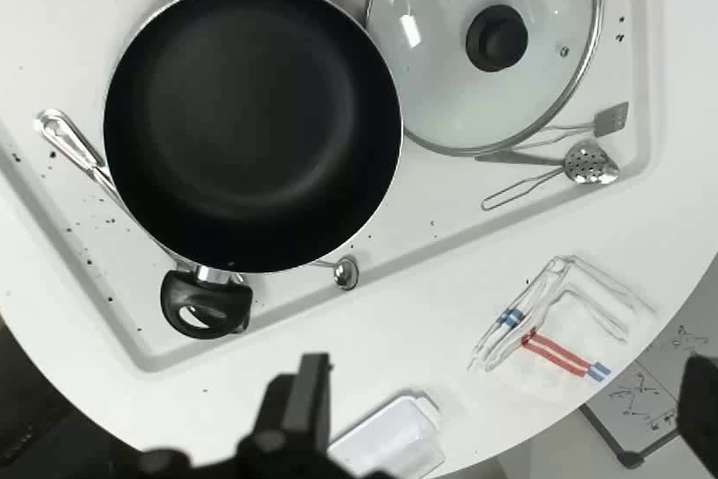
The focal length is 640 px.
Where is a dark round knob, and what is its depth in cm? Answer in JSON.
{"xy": [495, 34], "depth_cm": 59.7}
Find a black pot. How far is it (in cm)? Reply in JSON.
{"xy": [251, 121], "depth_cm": 61.8}
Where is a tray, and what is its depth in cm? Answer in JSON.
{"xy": [10, 51], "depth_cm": 53.7}
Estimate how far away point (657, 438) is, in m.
1.348
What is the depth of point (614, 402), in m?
1.455
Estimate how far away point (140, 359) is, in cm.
71.3
